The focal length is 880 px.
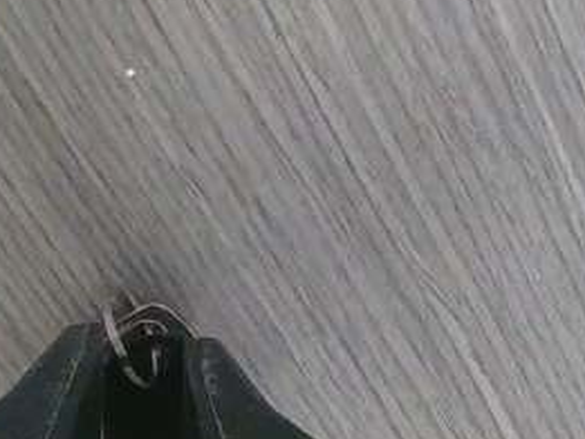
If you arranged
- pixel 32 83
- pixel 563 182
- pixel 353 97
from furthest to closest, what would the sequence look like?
pixel 563 182 > pixel 353 97 > pixel 32 83

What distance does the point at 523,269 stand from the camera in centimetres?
18.1

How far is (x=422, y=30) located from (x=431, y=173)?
26 mm

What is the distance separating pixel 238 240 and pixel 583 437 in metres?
0.093

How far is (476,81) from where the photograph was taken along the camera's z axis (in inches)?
6.58

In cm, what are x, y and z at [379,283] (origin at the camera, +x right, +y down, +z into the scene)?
(1.6, 1.2, 16.9)

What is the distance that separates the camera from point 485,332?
0.594 feet

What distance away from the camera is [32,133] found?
13.8 cm

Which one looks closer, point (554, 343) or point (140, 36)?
point (140, 36)

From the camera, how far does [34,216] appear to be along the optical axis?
5.58 inches

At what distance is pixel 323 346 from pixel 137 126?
0.056 metres

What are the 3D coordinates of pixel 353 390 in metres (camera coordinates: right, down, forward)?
(0.011, 0.033, 0.173)

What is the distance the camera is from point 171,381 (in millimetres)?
151

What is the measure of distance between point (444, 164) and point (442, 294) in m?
0.025

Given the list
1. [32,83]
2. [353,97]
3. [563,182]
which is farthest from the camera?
[563,182]

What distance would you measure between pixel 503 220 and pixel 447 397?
0.122 ft

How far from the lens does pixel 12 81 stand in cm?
13.5

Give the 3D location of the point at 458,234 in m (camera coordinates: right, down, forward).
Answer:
(0.031, 0.003, 0.173)

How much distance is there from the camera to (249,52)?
0.490 feet

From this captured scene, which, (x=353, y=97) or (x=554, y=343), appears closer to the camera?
(x=353, y=97)

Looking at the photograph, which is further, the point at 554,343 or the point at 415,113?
the point at 554,343

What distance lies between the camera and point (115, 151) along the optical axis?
14.4 centimetres

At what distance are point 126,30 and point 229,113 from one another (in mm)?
23
